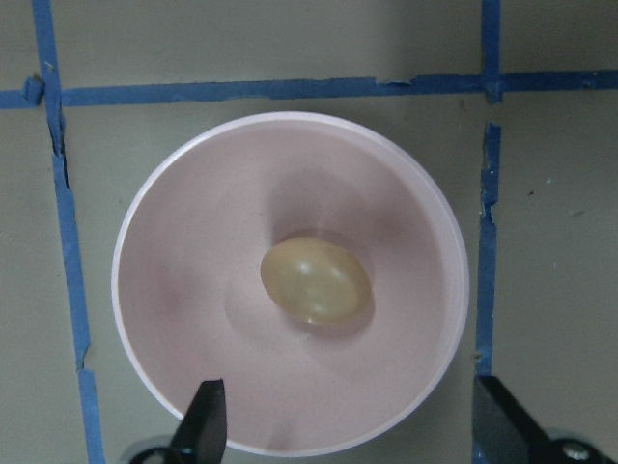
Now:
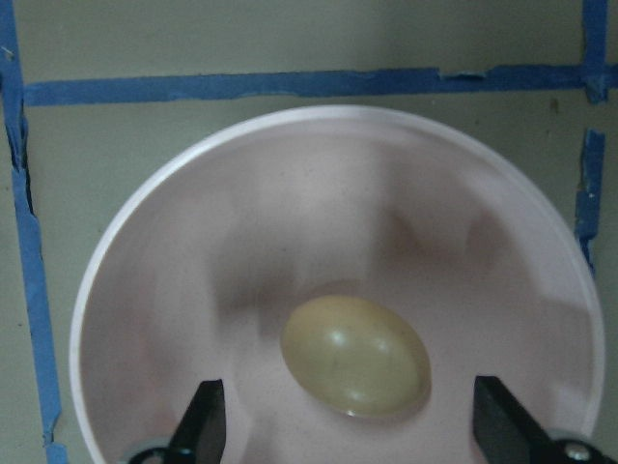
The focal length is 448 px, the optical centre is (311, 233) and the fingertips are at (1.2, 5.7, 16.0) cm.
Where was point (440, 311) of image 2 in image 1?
[378, 253]
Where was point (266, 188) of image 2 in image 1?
[247, 167]
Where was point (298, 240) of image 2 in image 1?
[271, 206]
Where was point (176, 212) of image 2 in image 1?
[181, 185]
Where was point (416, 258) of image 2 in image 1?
[359, 216]
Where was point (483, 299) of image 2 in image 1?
[405, 245]
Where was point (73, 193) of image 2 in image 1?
[100, 173]
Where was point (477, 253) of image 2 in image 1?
[399, 214]
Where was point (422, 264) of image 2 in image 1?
[363, 220]
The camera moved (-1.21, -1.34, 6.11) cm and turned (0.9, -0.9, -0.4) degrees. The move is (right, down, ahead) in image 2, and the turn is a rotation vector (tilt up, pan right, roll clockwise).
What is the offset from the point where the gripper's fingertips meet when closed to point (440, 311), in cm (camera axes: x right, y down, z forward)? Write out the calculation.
Match in image 1: (378, 253)
Lens distortion: small
Without the rotation = (378, 253) rotated by (-0.9, 0.9, 0.4) degrees = (385, 261)
Shift in x = 385 - 440 = -55 px
Pixels from centre = 385 - 311 = 74 px
Depth = (focal length * move right - pixels from centre * move ahead) / shift = (448 * (-1.21) - 74 * 6.11) / (-55) = (-542.08 - 452.14) / (-55) = -994.22 / (-55) = 18.1 cm
Right of the camera = (x - centre x) * depth / focal length = (440 - 311) * 18.1 / 448 = 5.2 cm
Down from the camera = (y - centre y) * depth / focal length = (311 - 233) * 18.1 / 448 = 3.2 cm
From the fingertips = (right, down, depth) - fingertips = (5.2, 3.2, 18.1) - (1.2, 5.7, 16.0) = (4.0, -2.5, 2.1) cm
Between the fingers? no
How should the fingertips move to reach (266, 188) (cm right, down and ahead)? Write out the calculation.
Match in image 1: (247, 167)
Lens distortion: small
Without the rotation = (247, 167) rotated by (-0.9, 0.9, 0.4) degrees = (255, 174)
Shift in y = 174 - 188 = -14 px
Pixels from centre = 174 - 233 = -59 px
Depth = (focal length * move down - pixels from centre * move ahead) / shift = (448 * (-1.34) - (-59) * 6.11) / (-14) = (-600.32 - (-360.49)) / (-14) = -239.83 / (-14) = 17.1 cm
Right of the camera = (x - centre x) * depth / focal length = (266 - 311) * 17.1 / 448 = -1.7 cm
Down from the camera = (y - centre y) * depth / focal length = (188 - 233) * 17.1 / 448 = -1.7 cm
From the fingertips = (right, down, depth) - fingertips = (-1.7, -1.7, 17.1) - (1.2, 5.7, 16.0) = (-2.9, -7.4, 1.1) cm
Between the fingers? no
